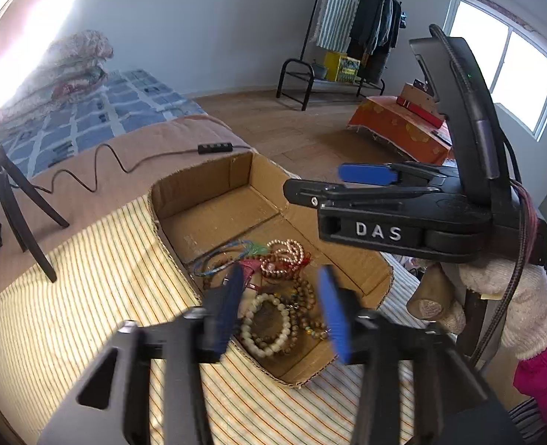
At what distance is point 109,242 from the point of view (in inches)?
9.55

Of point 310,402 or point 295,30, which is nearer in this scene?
point 310,402

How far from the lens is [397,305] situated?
260mm

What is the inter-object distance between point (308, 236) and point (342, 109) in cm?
195.0

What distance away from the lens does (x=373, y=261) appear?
9.35 inches

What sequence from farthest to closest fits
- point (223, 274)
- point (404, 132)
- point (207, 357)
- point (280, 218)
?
point (404, 132)
point (280, 218)
point (223, 274)
point (207, 357)

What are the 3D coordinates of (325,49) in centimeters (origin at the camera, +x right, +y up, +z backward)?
(45.9, 153.9, -157.9)

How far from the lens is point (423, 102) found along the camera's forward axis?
1227mm

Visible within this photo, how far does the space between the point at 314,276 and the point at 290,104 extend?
5.675 ft

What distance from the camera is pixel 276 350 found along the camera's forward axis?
18.6 centimetres

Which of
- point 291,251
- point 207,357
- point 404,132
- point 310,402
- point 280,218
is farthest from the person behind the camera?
point 404,132

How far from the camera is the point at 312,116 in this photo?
1546 mm

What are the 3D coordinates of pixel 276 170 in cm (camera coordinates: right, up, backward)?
(0.4, 7.0, -30.2)

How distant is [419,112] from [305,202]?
1.73m

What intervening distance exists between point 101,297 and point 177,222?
140mm

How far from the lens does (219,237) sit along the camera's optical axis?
0.28 metres

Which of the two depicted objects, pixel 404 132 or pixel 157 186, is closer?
pixel 157 186

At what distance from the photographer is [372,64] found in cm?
171.9

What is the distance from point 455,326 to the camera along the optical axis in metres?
0.11

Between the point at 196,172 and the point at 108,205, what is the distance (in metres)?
0.16

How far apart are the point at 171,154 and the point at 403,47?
312.4 cm

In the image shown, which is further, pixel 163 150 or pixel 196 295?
pixel 163 150

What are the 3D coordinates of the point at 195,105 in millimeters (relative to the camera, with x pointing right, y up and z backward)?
(-239, 350, -601)
